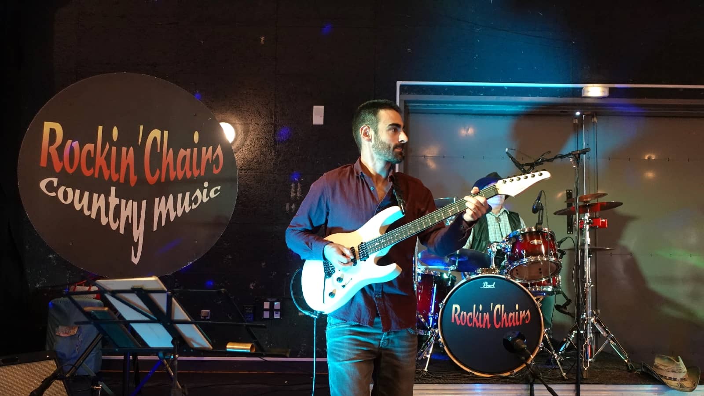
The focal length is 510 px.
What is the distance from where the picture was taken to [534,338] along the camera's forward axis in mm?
4625

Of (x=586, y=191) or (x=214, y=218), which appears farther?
(x=586, y=191)

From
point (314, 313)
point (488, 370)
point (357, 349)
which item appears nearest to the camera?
point (357, 349)

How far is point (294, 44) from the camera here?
5785 millimetres

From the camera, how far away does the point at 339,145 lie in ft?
18.7

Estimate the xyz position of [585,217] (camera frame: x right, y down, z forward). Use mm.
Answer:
(2451, 205, 5379)

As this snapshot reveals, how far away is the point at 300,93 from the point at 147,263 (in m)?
2.44

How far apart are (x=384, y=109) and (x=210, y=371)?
383 cm

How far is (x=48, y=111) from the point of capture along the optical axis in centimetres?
421

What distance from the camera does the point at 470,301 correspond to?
4617 millimetres

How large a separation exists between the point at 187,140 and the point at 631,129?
17.2 feet

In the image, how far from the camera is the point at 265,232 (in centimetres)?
565

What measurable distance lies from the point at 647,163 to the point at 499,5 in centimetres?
269

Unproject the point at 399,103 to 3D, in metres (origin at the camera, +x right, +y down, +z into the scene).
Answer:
(0.54, -1.07, 5.81)

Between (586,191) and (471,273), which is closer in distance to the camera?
(471,273)

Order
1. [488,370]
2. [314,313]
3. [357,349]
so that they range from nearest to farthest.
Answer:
[357,349] → [488,370] → [314,313]

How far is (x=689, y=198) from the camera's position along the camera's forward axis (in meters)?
6.27

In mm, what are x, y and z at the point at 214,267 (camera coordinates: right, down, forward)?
(-1502, 762, 5605)

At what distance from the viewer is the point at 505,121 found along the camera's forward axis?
6.36 m

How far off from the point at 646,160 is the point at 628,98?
961mm

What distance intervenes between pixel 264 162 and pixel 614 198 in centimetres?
428

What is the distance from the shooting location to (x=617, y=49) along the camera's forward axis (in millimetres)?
5832

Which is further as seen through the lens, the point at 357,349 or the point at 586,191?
the point at 586,191
